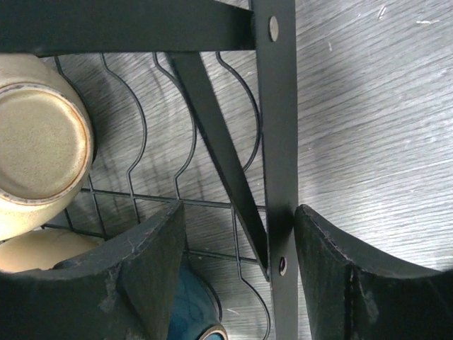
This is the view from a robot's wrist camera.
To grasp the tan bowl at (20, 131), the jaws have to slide left.
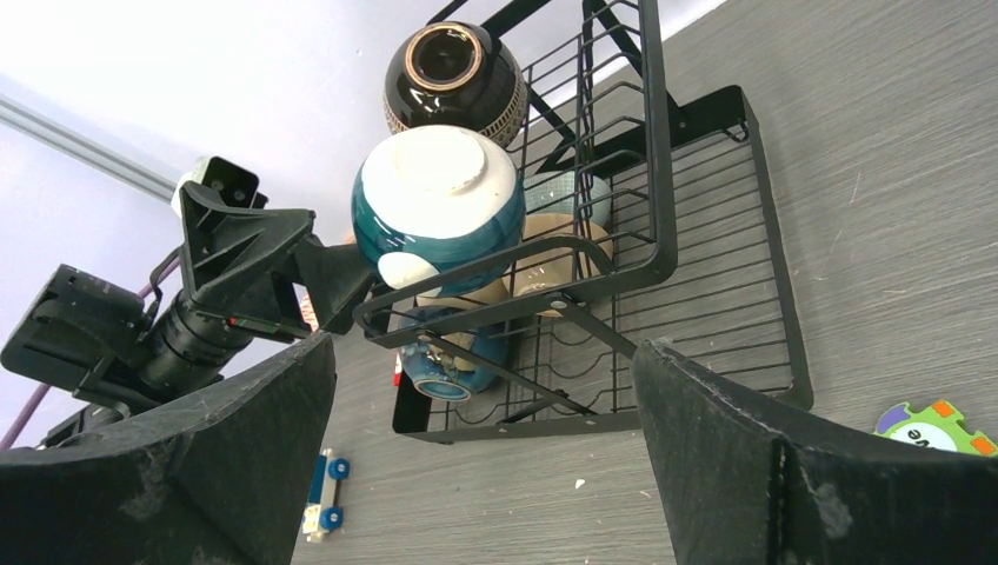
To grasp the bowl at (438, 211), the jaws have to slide left.
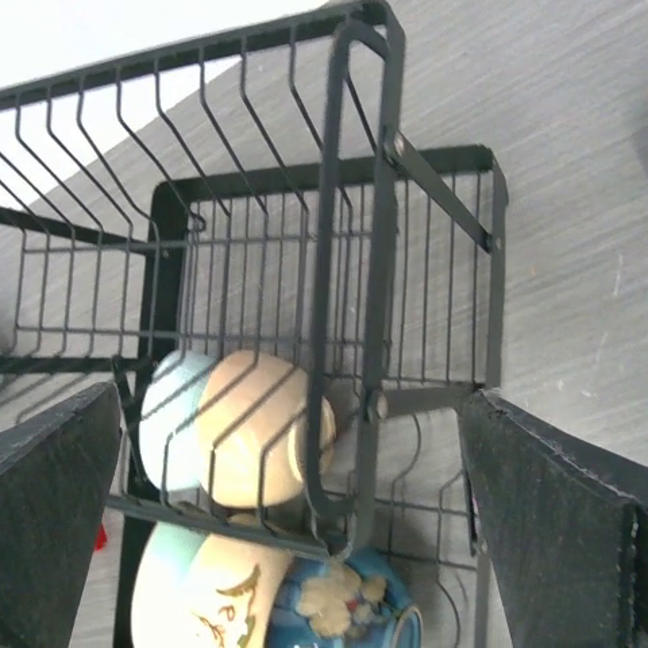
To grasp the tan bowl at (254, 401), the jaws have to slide left.
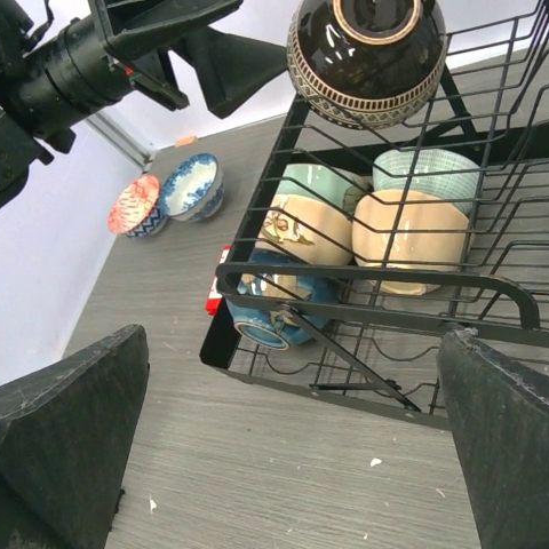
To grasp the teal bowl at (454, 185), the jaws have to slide right.
